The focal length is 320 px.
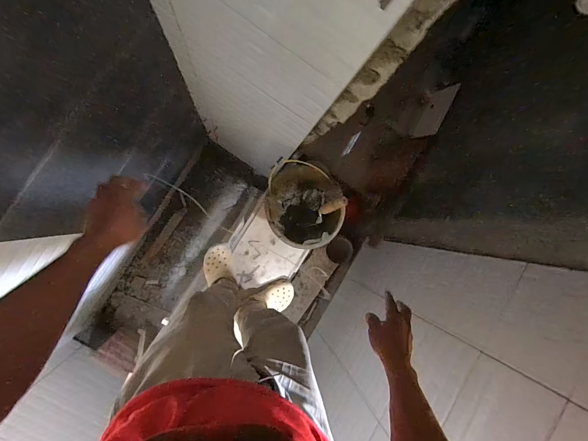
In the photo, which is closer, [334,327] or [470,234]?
[470,234]

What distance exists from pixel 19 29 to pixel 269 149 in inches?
85.85

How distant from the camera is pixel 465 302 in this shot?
3.970 ft

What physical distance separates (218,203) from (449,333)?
1984 mm

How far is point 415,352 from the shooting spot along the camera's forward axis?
121.5 cm

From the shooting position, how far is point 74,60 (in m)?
0.68

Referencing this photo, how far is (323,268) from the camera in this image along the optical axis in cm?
277.3

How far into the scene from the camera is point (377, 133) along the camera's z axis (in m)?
2.74

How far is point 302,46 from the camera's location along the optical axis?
62.7 centimetres

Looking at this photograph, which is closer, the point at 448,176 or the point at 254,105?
the point at 448,176

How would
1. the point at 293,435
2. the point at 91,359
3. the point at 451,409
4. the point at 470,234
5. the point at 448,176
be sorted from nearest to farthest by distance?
the point at 293,435
the point at 451,409
the point at 470,234
the point at 448,176
the point at 91,359

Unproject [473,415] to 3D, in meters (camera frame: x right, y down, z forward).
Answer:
(0.513, 0.559, 0.909)

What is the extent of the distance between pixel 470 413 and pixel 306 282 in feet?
6.24

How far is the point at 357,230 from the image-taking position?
264.5cm

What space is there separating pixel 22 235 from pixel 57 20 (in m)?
0.52

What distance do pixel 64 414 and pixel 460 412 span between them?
74.40 inches

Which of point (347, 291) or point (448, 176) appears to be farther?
point (347, 291)

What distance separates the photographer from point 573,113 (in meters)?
1.02

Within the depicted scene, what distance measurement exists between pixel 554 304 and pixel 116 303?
8.605 feet

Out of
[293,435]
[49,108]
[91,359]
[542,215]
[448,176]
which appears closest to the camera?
[293,435]

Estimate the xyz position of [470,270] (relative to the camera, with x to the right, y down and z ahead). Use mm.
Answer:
(696, 196, 1256)

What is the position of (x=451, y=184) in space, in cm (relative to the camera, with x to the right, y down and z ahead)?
(83.8, -19.0, 168.7)

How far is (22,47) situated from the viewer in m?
0.57
